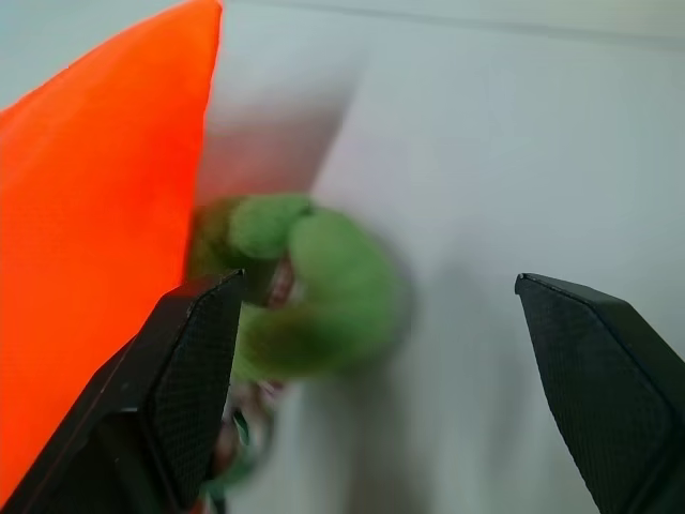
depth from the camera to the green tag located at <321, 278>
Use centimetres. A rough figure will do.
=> 12 cm
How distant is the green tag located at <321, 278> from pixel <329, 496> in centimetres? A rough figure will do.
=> 6 cm
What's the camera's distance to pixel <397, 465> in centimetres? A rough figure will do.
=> 11 cm
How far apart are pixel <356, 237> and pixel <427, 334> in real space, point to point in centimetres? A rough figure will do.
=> 4 cm
